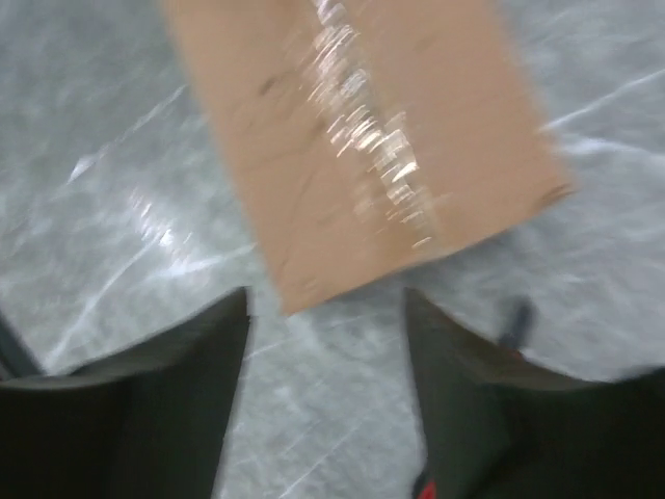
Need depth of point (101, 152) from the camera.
It's 0.312 m away.
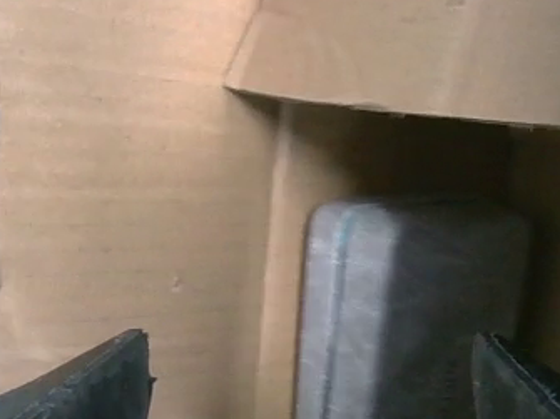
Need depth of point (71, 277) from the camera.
It's 0.179 m away.
